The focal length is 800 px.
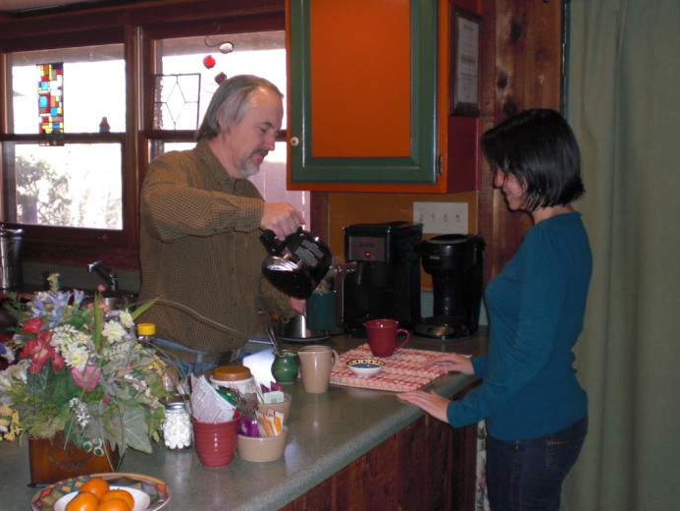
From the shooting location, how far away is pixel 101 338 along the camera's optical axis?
1.39 m

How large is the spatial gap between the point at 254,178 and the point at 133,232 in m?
0.72

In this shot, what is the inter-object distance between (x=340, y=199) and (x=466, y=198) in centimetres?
51

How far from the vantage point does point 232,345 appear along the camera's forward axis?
2368mm

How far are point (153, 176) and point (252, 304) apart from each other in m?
0.53

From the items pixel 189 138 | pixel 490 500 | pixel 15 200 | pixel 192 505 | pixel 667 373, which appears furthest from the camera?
pixel 15 200

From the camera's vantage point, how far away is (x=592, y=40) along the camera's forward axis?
2558mm

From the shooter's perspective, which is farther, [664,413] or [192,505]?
[664,413]

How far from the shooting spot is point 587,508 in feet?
8.75

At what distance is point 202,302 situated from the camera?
90.3 inches

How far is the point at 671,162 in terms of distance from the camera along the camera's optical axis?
2469 mm

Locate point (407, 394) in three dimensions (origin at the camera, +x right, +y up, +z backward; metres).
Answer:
(0.17, -0.35, -2.03)

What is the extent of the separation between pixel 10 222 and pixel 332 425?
123 inches

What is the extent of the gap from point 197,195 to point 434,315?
1.16m

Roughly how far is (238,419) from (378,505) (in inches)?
22.2

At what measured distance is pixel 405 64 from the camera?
8.65 feet

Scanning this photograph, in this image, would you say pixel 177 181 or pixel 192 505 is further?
pixel 177 181

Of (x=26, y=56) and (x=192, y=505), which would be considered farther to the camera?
(x=26, y=56)

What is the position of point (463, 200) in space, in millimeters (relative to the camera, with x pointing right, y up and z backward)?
(459, 202, -2986)

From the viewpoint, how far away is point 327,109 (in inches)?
110

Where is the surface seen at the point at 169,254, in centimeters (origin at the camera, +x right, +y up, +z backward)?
(-49, 0, -229)

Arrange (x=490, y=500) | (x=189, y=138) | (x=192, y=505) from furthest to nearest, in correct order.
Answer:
(x=189, y=138) > (x=490, y=500) > (x=192, y=505)

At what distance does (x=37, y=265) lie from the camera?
13.6 ft
